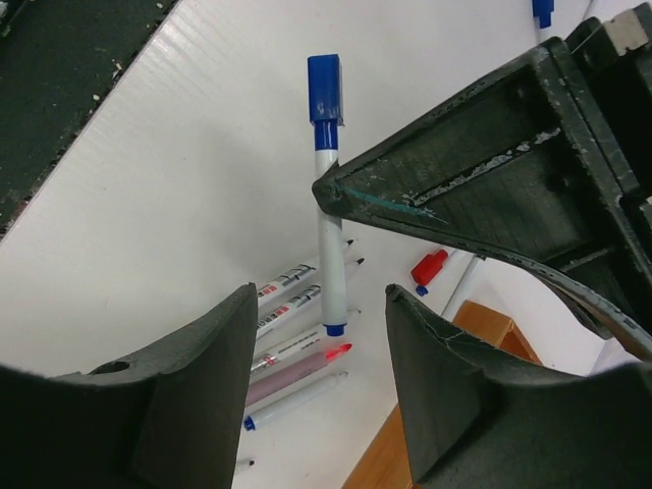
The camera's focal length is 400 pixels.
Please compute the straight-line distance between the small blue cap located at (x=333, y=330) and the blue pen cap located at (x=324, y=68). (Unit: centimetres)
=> 9.5 centimetres.
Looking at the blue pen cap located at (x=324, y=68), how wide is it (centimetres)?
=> 1.1 centimetres.
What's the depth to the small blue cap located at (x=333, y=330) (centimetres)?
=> 15.3 centimetres.
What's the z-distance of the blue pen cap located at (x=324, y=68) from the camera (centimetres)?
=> 13.8 centimetres.
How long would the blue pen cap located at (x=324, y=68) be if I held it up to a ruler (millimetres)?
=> 22 millimetres.
